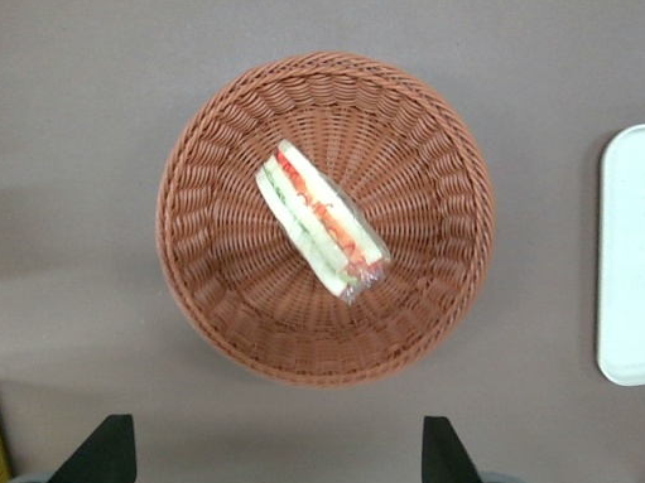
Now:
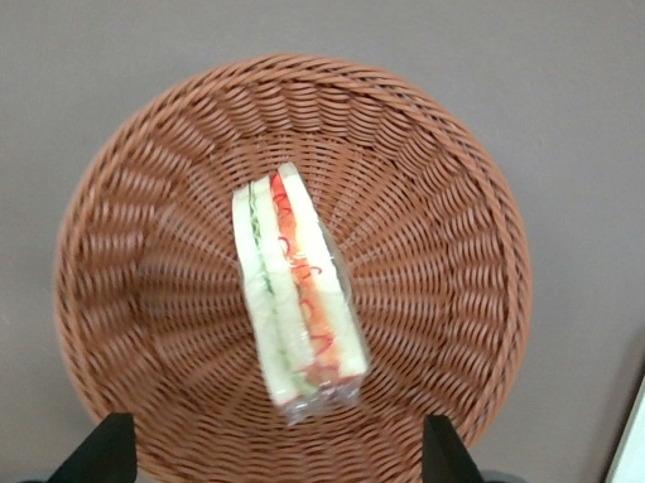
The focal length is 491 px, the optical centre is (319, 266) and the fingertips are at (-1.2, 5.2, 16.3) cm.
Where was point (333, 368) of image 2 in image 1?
[361, 261]
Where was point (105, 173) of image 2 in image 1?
[169, 198]
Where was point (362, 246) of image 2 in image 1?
[356, 175]
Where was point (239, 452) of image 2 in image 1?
[330, 347]
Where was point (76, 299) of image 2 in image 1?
[185, 287]
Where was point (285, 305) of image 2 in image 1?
[318, 235]
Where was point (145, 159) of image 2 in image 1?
[189, 178]
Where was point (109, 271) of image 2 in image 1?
[196, 262]
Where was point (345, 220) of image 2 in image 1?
[337, 162]
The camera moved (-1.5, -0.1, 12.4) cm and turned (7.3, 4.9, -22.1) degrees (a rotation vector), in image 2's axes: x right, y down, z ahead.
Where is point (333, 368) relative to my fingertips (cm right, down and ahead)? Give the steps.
Same point in image 1: (361, 261)
Lens distortion: small
With the camera's turn undone = (361, 261) rotated by (-7.3, -4.9, 22.1) degrees = (307, 330)
Shift in y = 330 − 368 = -38 px
Pixels from centre = 330 − 266 = 64 px
Depth = (focal length × move down − pixels from centre × move ahead) ÷ shift = (491 × (-0.1) − 64 × 12.4) ÷ (-38) = (-49.1 − 793.6) ÷ (-38) = -842.7 ÷ (-38) = 22.2 cm
Right of the camera = (x − centre x) × depth ÷ focal length = (333 − 319) × 22.2 ÷ 491 = 0.6 cm
Down from the camera = (y − centre y) × depth ÷ focal length = (368 − 266) × 22.2 ÷ 491 = 4.6 cm
Offset = (right, down, depth) − fingertips = (0.6, 4.6, 22.2) − (-1.2, 5.2, 16.3) = (1.8, -0.6, 5.9) cm
Between the fingers? no
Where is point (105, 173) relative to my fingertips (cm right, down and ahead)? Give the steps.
Same point in image 1: (169, 198)
Lens distortion: small
With the camera's turn undone = (169, 198) rotated by (-7.3, -4.9, 22.1) degrees = (151, 199)
Shift in x = 151 − 105 = 46 px
Pixels from centre = 151 − 319 = -168 px
Depth = (focal length × move right − pixels from centre × move ahead) ÷ shift = (491 × (-1.5) − (-168) × 12.4) ÷ 46 = (-736.5 − (-2083.2)) ÷ 46 = 1346.7 ÷ 46 = 29.3 cm
Right of the camera = (x − centre x) × depth ÷ focal length = (105 − 319) × 29.3 ÷ 491 = -12.8 cm
Down from the camera = (y − centre y) × depth ÷ focal length = (173 − 266) × 29.3 ÷ 491 = -5.5 cm
Offset = (right, down, depth) − fingertips = (-12.8, -5.5, 29.3) − (-1.2, 5.2, 16.3) = (-11.6, -10.7, 13.0) cm
Between the fingers? no
